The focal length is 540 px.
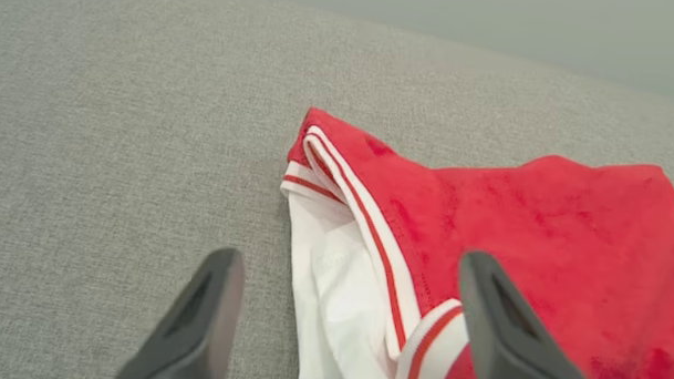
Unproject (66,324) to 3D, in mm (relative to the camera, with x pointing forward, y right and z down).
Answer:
(202, -104, 52)

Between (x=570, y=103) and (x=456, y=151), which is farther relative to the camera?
(x=570, y=103)

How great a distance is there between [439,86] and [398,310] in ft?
0.77

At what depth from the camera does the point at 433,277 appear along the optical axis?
0.22 meters

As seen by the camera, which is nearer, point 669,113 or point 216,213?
point 216,213

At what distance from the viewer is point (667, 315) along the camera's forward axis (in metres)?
0.22

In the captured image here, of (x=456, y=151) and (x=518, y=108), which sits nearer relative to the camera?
(x=456, y=151)

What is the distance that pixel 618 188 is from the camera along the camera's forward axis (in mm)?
268

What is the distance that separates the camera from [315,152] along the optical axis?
0.767 feet

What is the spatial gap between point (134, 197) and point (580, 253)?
204mm

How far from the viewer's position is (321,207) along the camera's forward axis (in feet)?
0.79

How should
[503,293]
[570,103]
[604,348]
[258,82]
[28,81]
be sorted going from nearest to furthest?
[503,293] → [604,348] → [28,81] → [258,82] → [570,103]

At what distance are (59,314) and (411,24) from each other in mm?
675

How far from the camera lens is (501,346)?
7.8cm

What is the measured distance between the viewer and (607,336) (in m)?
0.21

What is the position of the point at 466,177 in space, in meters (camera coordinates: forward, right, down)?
(0.269, 0.065, -0.006)

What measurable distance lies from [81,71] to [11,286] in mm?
149

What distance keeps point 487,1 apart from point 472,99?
435 mm

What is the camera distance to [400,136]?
0.32 m

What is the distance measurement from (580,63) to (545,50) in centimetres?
5.9

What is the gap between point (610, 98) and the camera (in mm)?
461

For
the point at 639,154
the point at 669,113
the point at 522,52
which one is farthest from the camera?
the point at 522,52

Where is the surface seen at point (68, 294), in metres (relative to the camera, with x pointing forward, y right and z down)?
(0.210, -0.107, 0.041)
